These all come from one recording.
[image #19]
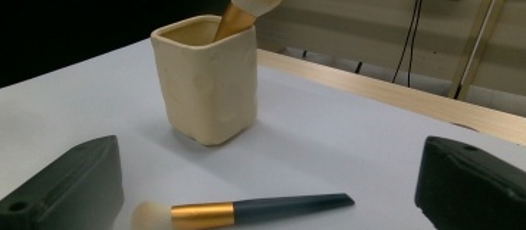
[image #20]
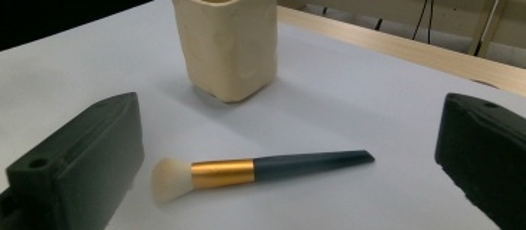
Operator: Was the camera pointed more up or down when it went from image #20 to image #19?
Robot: Up
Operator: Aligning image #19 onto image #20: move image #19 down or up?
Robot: Up
